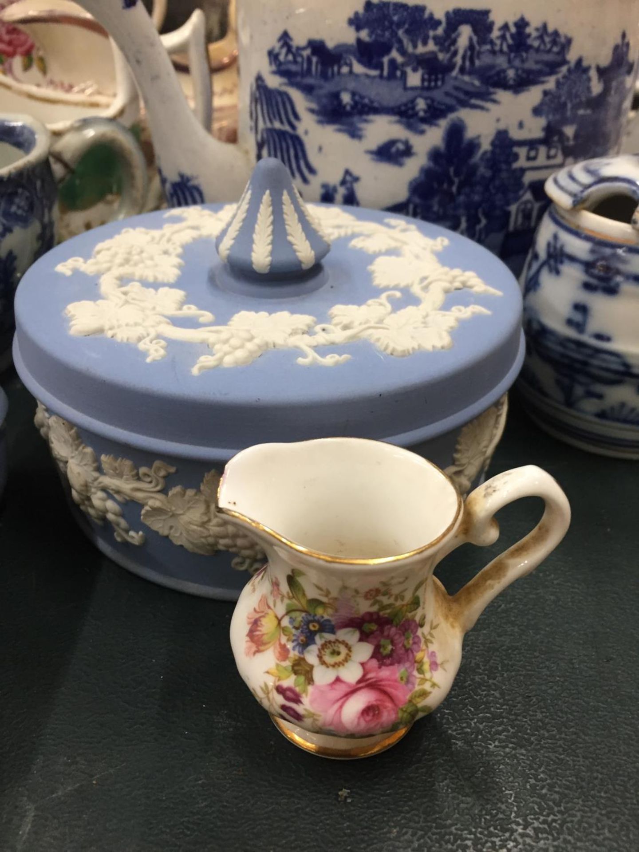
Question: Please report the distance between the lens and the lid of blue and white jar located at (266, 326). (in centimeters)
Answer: It's 27.0 centimeters away.

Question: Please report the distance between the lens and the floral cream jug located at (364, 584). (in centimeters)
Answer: It's 21.3 centimeters away.

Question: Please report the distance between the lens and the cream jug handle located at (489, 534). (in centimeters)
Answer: It's 22.6 centimeters away.

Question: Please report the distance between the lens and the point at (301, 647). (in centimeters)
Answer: It's 22.5 centimeters away.

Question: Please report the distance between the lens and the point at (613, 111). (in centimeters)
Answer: It's 34.7 centimeters away.

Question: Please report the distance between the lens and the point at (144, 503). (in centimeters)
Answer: It's 26.7 centimeters away.

